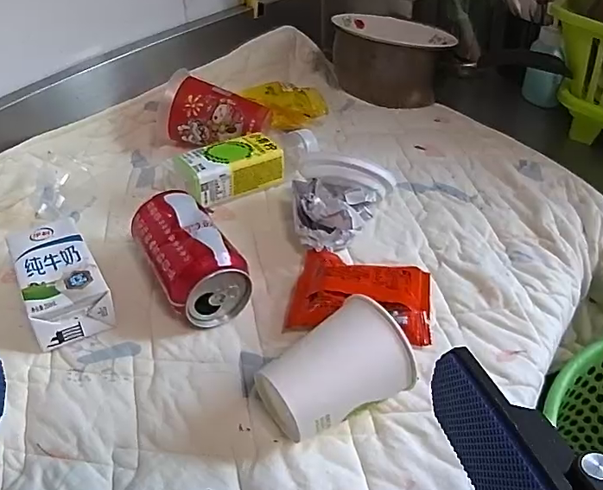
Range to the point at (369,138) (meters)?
Around 0.640 m.
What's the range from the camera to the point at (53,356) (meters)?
Depth: 0.367 m.
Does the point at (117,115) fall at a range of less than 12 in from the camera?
no
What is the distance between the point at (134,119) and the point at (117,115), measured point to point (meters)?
0.025 m
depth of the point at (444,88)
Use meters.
About 0.788 m.
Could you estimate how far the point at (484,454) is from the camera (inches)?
3.6 in, roughly.
